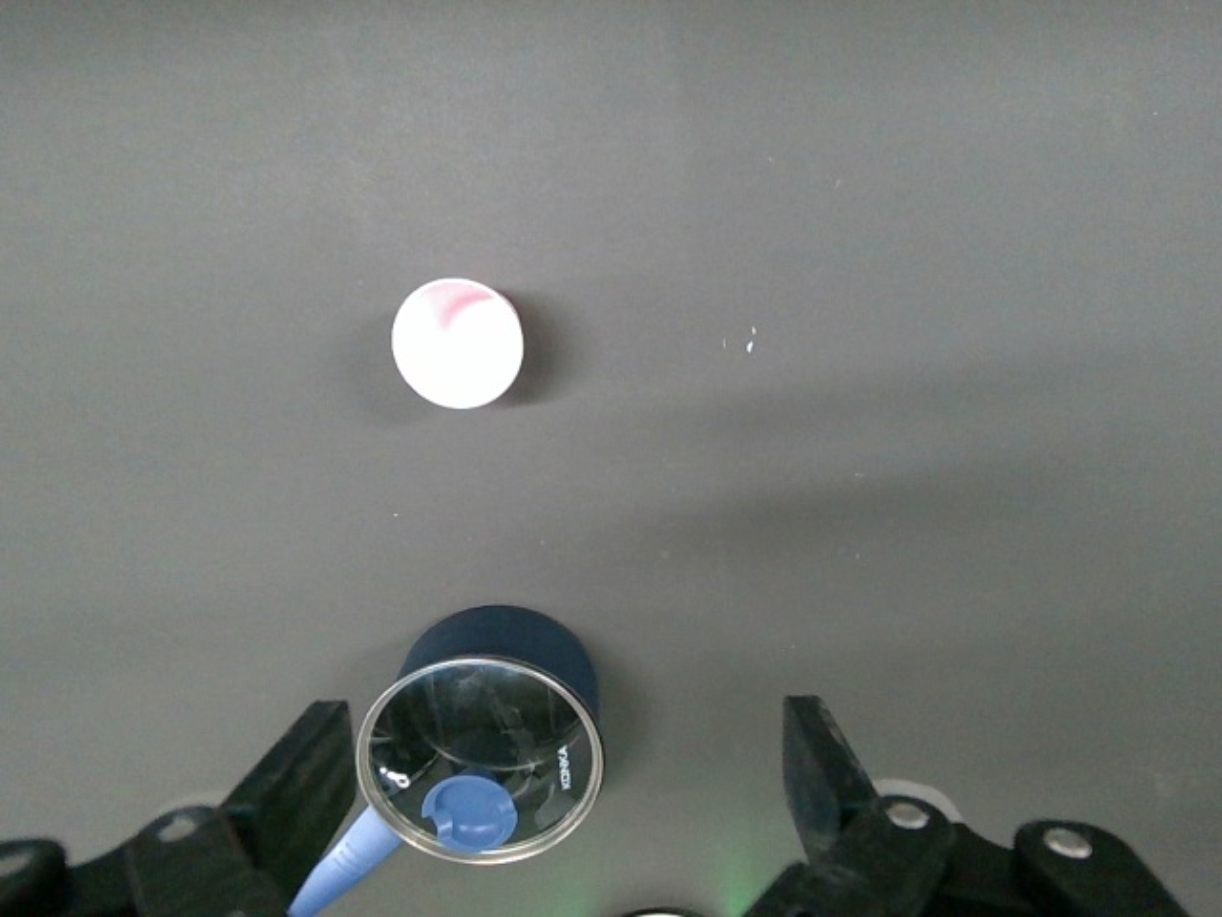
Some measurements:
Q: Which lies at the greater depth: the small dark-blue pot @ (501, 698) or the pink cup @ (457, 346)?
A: The small dark-blue pot.
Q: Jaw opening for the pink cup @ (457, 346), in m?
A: Approximately 0.077 m.
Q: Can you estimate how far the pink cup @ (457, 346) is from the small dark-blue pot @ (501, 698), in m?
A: Approximately 0.250 m.
